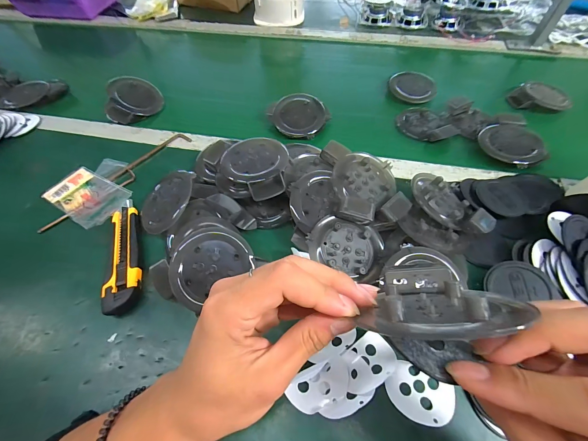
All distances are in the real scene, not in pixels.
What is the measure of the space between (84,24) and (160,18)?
0.754ft

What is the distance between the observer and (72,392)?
0.806 feet

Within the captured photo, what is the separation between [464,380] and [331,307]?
66 mm

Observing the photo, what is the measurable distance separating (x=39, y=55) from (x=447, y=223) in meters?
1.242

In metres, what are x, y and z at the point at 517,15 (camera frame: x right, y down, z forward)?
(0.546, -0.501, 0.642)

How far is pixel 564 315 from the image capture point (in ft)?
0.388

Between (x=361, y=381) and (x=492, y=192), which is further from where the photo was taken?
(x=492, y=192)

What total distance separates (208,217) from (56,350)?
201 mm

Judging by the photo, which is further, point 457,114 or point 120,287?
point 457,114

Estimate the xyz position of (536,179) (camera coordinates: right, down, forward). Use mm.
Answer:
(343, -58, 370)

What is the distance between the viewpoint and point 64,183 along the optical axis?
1.273ft

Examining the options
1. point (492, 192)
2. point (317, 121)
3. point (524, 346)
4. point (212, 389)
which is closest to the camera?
point (524, 346)

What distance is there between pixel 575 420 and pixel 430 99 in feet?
1.719

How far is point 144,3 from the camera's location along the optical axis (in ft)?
2.373

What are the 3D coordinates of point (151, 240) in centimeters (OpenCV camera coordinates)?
(-18.2, 2.5, 33.5)

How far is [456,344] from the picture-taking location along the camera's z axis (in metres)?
0.135

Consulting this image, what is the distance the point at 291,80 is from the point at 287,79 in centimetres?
1.3

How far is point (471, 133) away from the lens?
0.451 metres

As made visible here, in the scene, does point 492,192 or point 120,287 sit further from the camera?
point 492,192

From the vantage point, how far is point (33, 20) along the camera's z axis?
0.756 metres

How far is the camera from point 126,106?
48.0 centimetres

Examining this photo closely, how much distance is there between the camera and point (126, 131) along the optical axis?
46.3cm

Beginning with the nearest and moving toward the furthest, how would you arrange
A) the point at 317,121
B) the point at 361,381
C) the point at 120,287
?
the point at 361,381 < the point at 120,287 < the point at 317,121
